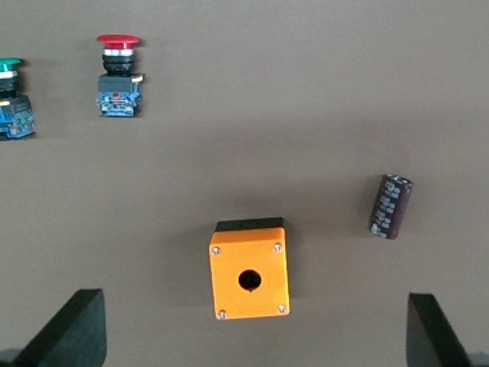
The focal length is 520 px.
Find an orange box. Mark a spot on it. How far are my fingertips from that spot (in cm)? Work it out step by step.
Where the fingertips would meet: pixel (261, 306), depth ≈ 16.4 cm
Orange box: pixel (245, 248), depth ≈ 48.9 cm
Forward = object depth - fingertip depth = 48.9 - 16.4 = 32.5 cm
Right of the fingertips ≈ -3.6 cm
Down from the fingertips ≈ 6.4 cm
Distance = √(forward² + right² + down²) = √(32.5² + (-3.6)² + 6.4²) = 33.3 cm
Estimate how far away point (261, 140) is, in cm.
53.6
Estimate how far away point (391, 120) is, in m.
0.54
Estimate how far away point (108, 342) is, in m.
0.57
